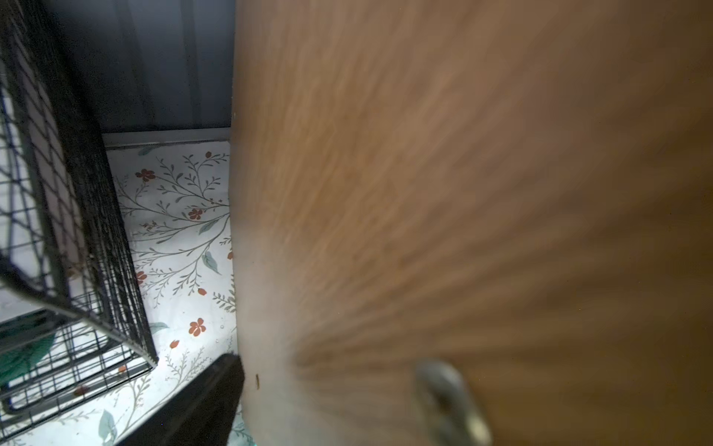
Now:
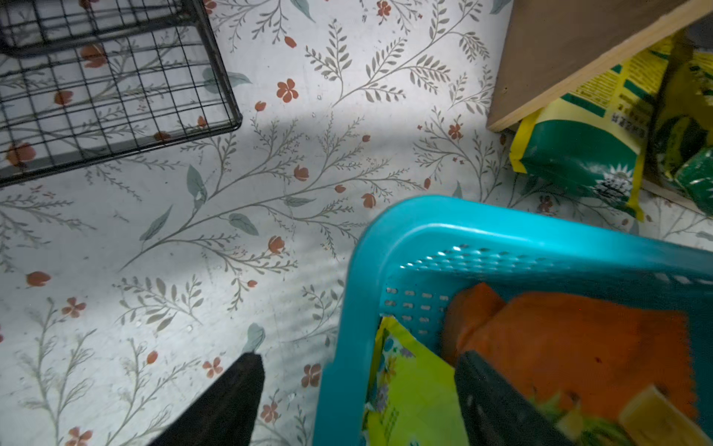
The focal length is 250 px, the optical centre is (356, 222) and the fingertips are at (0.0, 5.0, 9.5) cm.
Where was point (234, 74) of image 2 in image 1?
[155, 323]
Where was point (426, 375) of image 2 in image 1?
out of view
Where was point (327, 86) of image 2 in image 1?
[228, 317]
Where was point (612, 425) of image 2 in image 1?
out of view
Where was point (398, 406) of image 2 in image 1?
out of view
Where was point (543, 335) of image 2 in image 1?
out of view
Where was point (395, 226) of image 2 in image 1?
out of view
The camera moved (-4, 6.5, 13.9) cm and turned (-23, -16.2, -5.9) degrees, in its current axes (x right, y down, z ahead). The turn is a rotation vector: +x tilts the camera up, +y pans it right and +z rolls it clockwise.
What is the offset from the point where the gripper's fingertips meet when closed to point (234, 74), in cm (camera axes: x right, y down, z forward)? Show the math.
Match in image 1: (155, 323)
Lens distortion: small, but non-square pixels can throw off triangulation
Depth by eye ~ 18.6 cm
Right of the camera ~ -9.1 cm
Down from the camera ~ -10.4 cm
Offset = (right, down, depth) - fingertips = (-9.1, -10.4, 18.6) - (0.0, 5.0, 9.5) = (-9.1, -15.4, 9.1) cm
If I closed now, would that point be between the fingertips? no
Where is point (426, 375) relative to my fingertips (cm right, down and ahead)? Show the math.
Match in image 1: out of view, so can't triangulate
Depth by eye ~ 14.3 cm
Right of the camera ~ 4.1 cm
Down from the camera ~ 8.2 cm
Offset = (right, down, depth) - fingertips = (4.1, 8.2, 14.3) - (0.0, 5.0, 9.5) = (4.1, 3.2, 4.8) cm
If I closed now, would that point be between the fingertips? no
